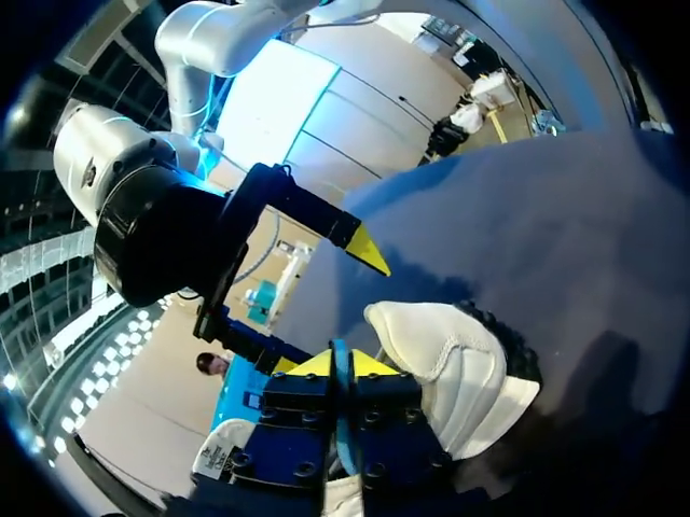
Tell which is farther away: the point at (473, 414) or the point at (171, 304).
the point at (171, 304)

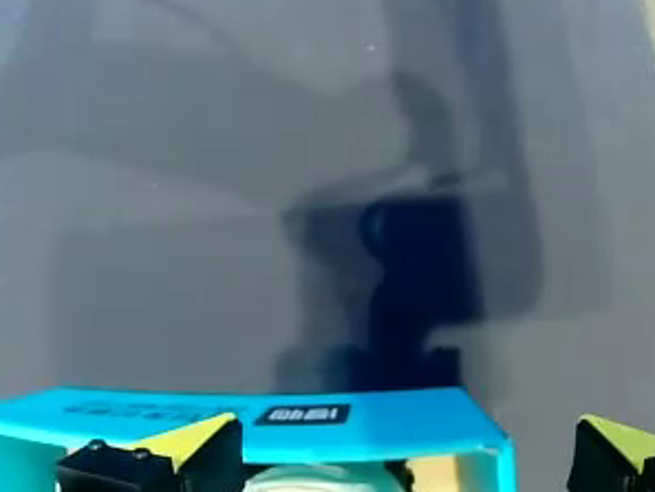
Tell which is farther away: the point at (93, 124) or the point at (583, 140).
the point at (93, 124)

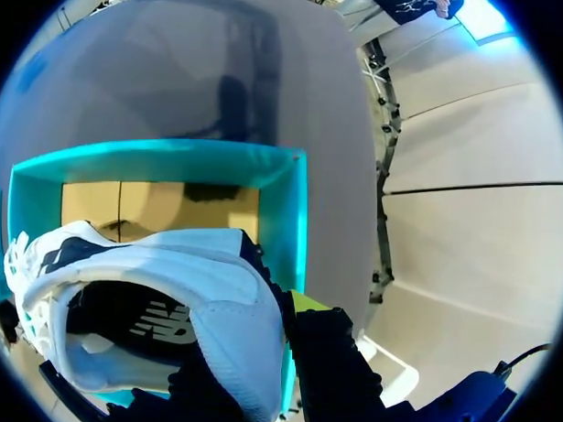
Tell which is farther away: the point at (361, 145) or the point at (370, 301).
the point at (370, 301)

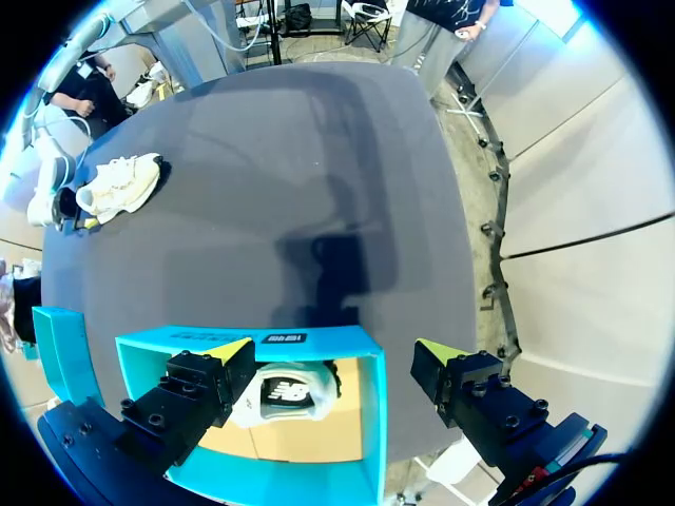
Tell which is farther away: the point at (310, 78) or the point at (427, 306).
the point at (310, 78)

